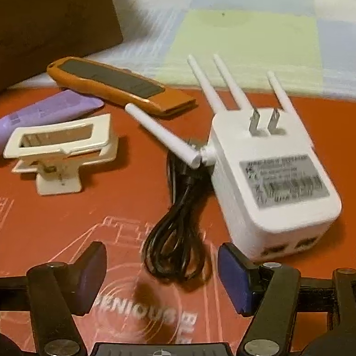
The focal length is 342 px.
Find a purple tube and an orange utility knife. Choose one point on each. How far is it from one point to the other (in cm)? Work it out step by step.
Purple tube: at (35, 122), depth ≈ 27.0 cm
Orange utility knife: at (116, 87), depth ≈ 27.7 cm
Gap in the image plane ≈ 7.4 cm
Depth gap = 27.7 - 27.0 = 0.7 cm
Straight-line distance = sqrt(gap in the image plane^2 + depth gap^2) = sqrt(7.4^2 + 0.7^2) = 7.4 cm
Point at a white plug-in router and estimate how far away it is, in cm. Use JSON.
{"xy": [277, 185], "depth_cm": 17.1}
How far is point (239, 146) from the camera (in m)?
0.189
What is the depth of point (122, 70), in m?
0.293
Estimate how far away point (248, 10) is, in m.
0.348
